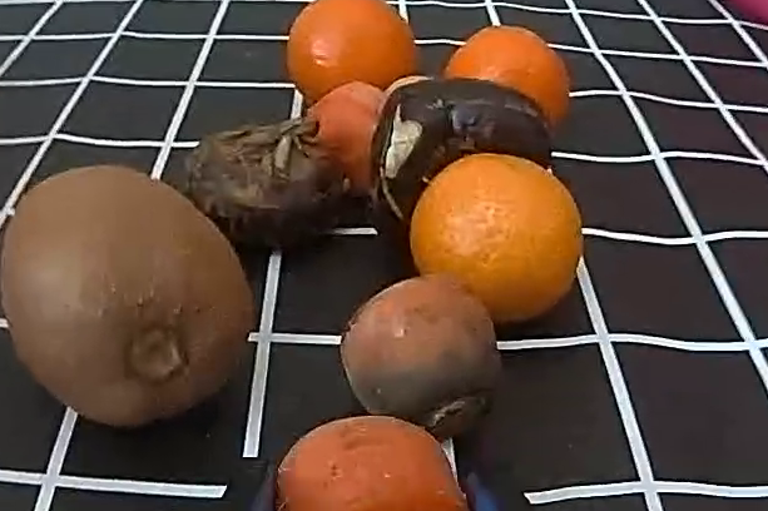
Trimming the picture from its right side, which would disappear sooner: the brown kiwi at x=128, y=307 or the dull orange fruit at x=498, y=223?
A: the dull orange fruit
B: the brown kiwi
A
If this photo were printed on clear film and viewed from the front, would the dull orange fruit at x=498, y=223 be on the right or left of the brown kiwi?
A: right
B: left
A
